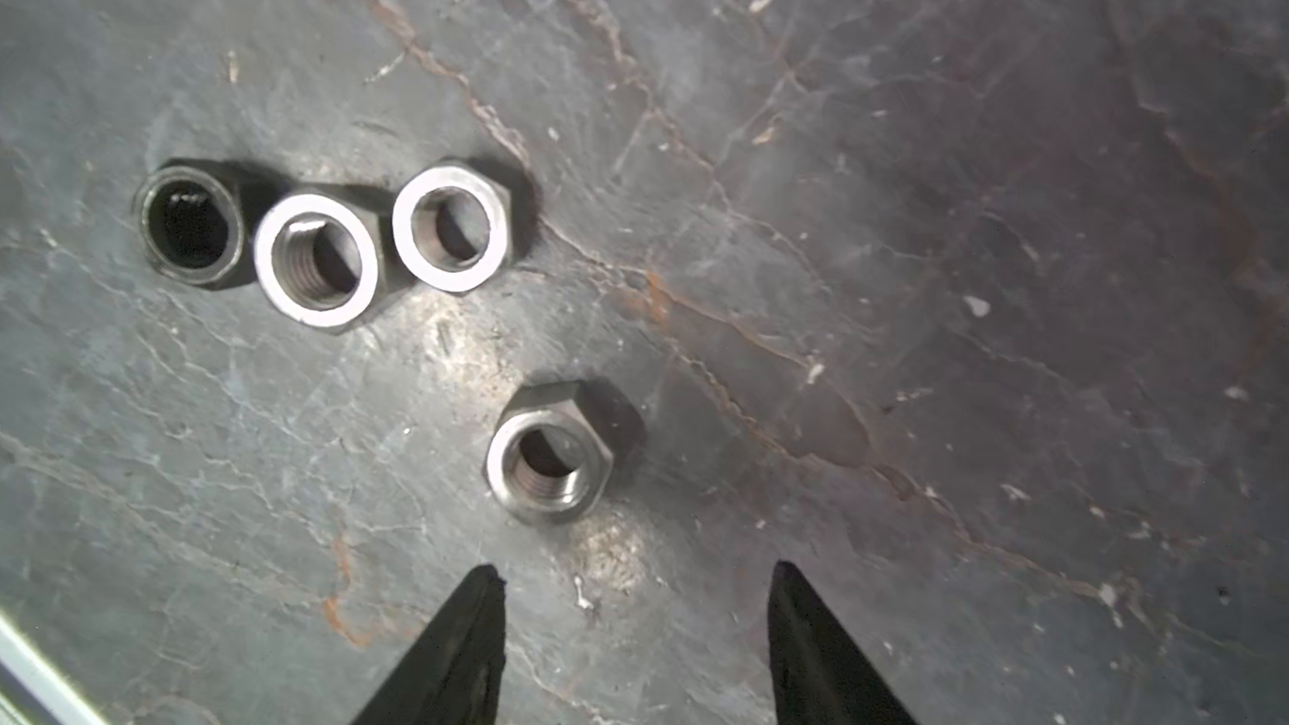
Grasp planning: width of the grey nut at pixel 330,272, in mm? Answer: 25 mm.
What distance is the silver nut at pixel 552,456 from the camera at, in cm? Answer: 11.3 cm.
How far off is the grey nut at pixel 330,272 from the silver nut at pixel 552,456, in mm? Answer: 58 mm.
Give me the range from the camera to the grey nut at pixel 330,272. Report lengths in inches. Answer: 4.2 in.
